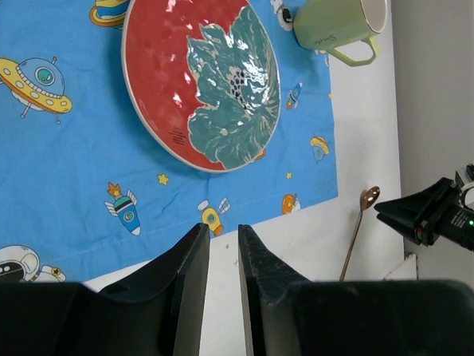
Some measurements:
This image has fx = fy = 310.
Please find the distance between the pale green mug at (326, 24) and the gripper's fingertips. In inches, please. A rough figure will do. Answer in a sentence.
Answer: From the end effector fingertips to the pale green mug at (326, 24) it is 16 inches.
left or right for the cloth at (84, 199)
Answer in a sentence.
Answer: To grasp the cloth at (84, 199), the jaws have to slide left.
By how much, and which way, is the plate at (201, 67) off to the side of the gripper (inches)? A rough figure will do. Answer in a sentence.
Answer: Compared with the fingertips, the plate at (201, 67) sits off to the side by 1 inch to the left.
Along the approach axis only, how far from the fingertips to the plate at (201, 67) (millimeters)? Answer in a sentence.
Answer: The approach depth from the fingertips to the plate at (201, 67) is about 247 millimeters.
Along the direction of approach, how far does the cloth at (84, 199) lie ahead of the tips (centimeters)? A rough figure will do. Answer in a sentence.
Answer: Along where the gripper points, the separation between its tips and the cloth at (84, 199) is 9 centimeters.
